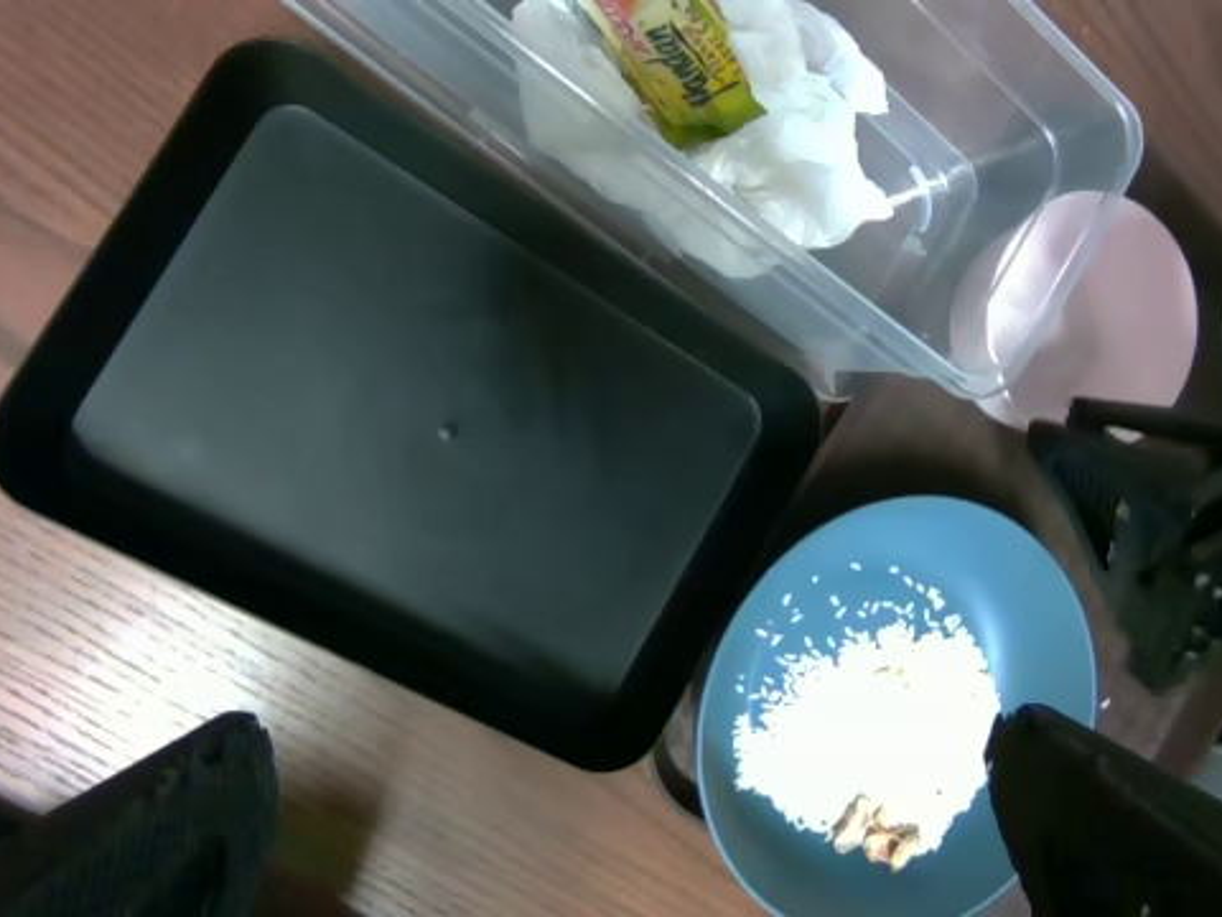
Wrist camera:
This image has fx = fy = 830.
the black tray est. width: 7.3 in.
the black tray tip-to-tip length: 10.9 in.
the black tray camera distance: 13.8 in.
